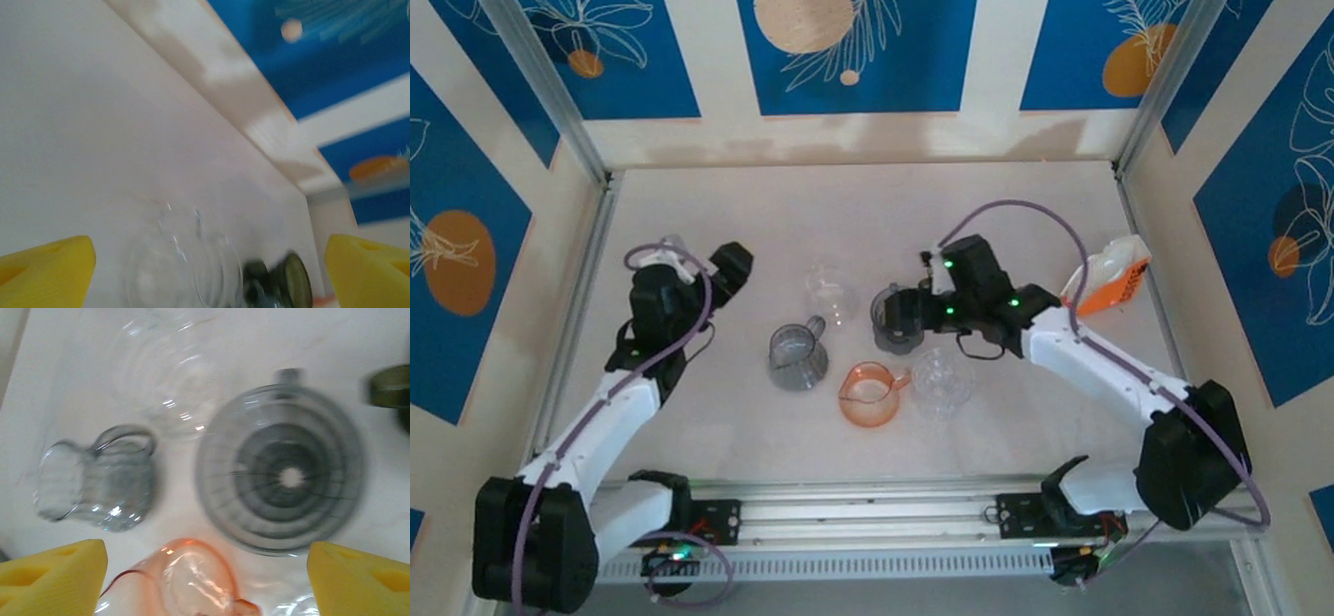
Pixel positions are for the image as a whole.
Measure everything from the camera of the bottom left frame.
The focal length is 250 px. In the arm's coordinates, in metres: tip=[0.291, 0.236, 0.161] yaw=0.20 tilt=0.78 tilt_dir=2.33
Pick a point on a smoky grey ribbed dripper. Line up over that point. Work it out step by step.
Smoky grey ribbed dripper: pixel (282, 475)
Going straight down, the gripper lands at: (263, 533)
Error right in the image ≈ 0.000 m
Error up in the image ≈ 0.046 m
Image right, in the arm's axes = (cos(yaw), sin(yaw)) = (cos(0.20), sin(0.20)) = (0.980, 0.199)
Image up, in the arm's axes = (-sin(yaw), cos(yaw)) = (-0.199, 0.980)
Move = error right × image right + error up × image up = 0.000 × (0.980, 0.199) + 0.046 × (-0.199, 0.980) = (-0.009, 0.045) m
Goal = tip + move = (0.291, 0.236) + (-0.009, 0.045) = (0.282, 0.281) m
Distance to move = √((-0.009)² + 0.045²) = 0.046 m
Already lined up (within 0.02 m)? 0.046 ≥ 0.02, so no
